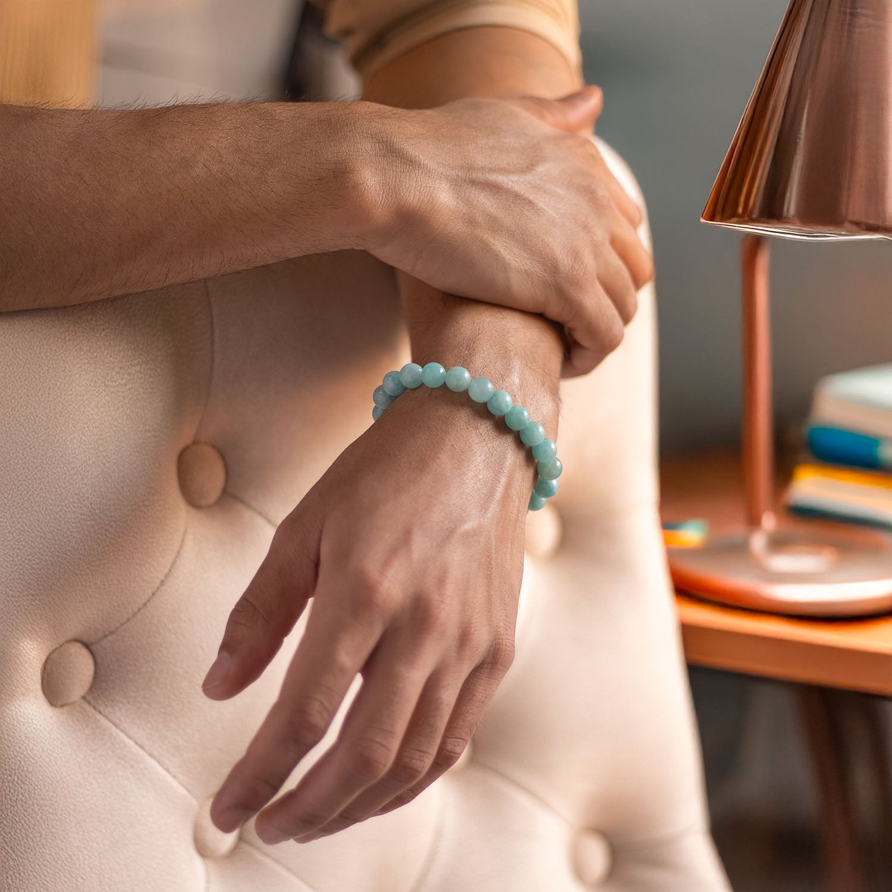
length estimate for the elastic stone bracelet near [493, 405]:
6.6 cm
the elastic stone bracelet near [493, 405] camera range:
46.9 cm
